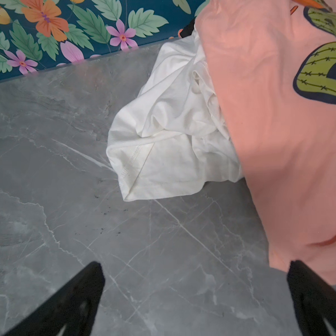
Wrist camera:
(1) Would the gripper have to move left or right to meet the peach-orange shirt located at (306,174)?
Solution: right
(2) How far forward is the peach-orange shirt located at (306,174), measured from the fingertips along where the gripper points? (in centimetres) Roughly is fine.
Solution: 10 centimeters
